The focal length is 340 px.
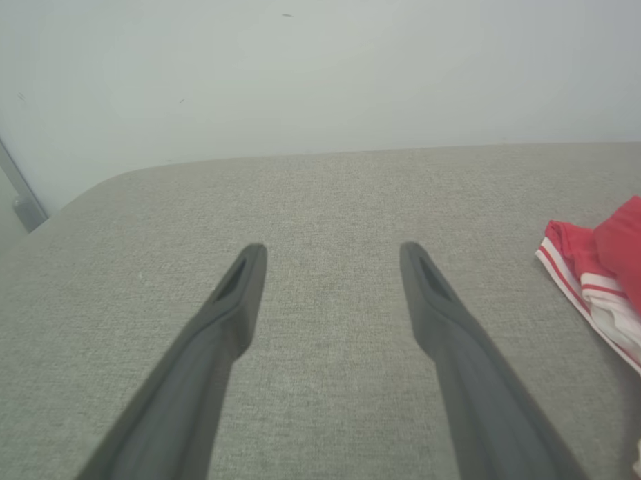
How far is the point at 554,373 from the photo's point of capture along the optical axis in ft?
0.588

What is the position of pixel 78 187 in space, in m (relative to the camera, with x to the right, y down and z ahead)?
(-0.530, -0.116, 0.764)

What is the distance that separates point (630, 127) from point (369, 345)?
2.293 ft

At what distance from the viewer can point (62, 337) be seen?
246mm

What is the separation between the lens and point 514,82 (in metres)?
0.535

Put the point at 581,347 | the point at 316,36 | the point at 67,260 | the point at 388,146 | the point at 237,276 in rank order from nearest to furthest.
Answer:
the point at 237,276 → the point at 581,347 → the point at 67,260 → the point at 316,36 → the point at 388,146

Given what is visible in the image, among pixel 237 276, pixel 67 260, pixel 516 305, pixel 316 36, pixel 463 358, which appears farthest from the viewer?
pixel 316 36

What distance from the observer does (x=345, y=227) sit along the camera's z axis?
0.300 m

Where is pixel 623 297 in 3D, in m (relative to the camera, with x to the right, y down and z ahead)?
(0.181, 0.035, 0.185)

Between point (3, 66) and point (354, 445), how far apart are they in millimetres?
851

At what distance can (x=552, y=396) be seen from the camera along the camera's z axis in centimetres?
17.1

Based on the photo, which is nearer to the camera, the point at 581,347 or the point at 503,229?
the point at 581,347

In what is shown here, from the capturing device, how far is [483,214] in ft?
0.962

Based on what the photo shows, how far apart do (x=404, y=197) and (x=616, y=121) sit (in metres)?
0.536

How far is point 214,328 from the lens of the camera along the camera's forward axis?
0.075 metres

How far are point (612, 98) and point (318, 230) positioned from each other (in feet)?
2.015

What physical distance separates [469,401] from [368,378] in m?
0.140

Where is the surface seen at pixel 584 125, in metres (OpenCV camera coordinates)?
(0.482, -0.210, 0.565)

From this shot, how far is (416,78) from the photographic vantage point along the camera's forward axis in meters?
0.549

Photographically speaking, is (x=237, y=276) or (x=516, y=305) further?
(x=516, y=305)

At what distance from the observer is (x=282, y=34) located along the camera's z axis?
0.535 metres

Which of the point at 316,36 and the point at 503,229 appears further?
the point at 316,36

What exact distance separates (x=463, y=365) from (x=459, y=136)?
0.620 m
